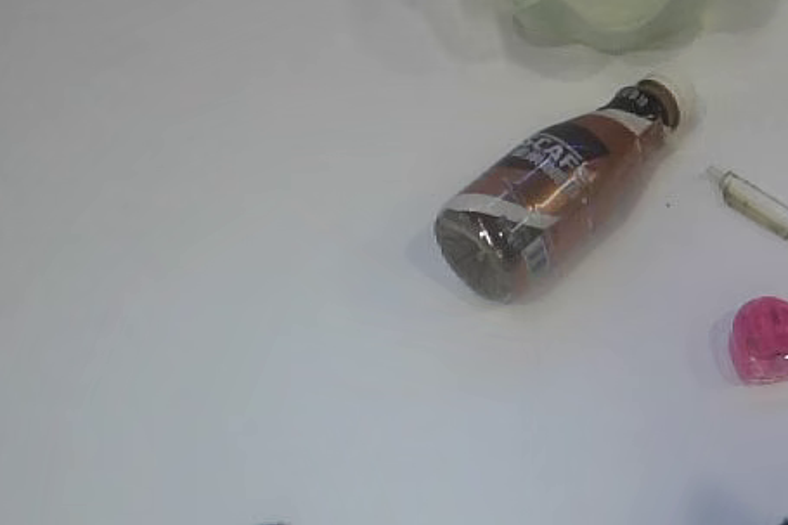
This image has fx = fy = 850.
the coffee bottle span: 15.6 cm
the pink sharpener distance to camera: 40.6 cm
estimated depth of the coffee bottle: 41.4 cm
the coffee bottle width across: 6.2 cm
